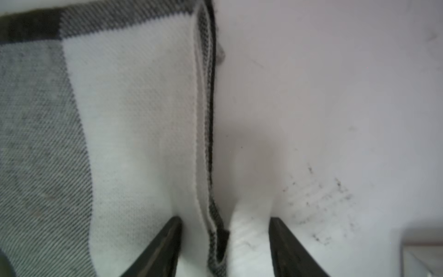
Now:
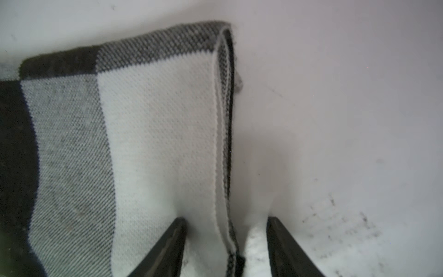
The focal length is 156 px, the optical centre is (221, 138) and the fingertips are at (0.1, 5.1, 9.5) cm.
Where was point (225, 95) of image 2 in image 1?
[206, 66]
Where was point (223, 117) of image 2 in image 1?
[204, 87]
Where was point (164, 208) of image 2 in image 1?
[148, 186]
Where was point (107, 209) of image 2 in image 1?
[82, 191]
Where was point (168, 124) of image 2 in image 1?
[145, 95]
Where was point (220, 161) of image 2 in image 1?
[202, 132]
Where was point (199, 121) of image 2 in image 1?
[178, 90]
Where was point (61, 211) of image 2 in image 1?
[26, 197]
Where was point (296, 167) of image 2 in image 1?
[277, 139]
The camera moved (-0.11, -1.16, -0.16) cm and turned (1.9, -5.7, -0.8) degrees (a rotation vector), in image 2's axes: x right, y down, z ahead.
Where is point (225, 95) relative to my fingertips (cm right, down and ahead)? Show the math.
Same point in image 1: (206, 66)
Lens distortion: small
Corrected for the turn = (206, 66) rotated by (-1.9, 5.7, 0.8) degrees = (223, 72)
Parallax in y = 72 - 95 = -23 px
Pixels from centre = 72 - 138 = -66 px
Depth = (focal length * move down - pixels from centre * move ahead) / parallax = (156 * (-1.16) - (-66) * (-0.16)) / (-23) = (-180.96 - 10.56) / (-23) = -191.52 / (-23) = 8.3 cm
Right of the camera ≈ 0.2 cm
Down from the camera ≈ -2.1 cm
Offset = (right, down, depth) - fingertips = (0.2, -2.1, 8.3) - (0.1, 5.1, 9.5) = (0.1, -7.2, -1.2) cm
If I closed now, would that point be between the fingertips? no
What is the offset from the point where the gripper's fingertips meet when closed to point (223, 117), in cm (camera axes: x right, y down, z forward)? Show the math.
Same point in image 1: (204, 87)
Lens distortion: small
Corrected for the turn = (204, 87) rotated by (-1.9, 5.7, 0.8) degrees = (220, 93)
Parallax in y = 93 - 117 = -24 px
Pixels from centre = 93 - 138 = -45 px
Depth = (focal length * move down - pixels from centre * move ahead) / parallax = (156 * (-1.16) - (-45) * (-0.16)) / (-24) = (-180.96 - 7.2) / (-24) = -188.16 / (-24) = 7.8 cm
Right of the camera = (x - centre x) * depth / focal length = (223 - 221) * 7.8 / 156 = 0.1 cm
Down from the camera = (y - centre y) * depth / focal length = (117 - 138) * 7.8 / 156 = -1.0 cm
Offset = (right, down, depth) - fingertips = (0.1, -1.0, 7.8) - (0.1, 5.1, 9.5) = (0.0, -6.1, -1.7) cm
If I closed now, would that point be between the fingertips? no
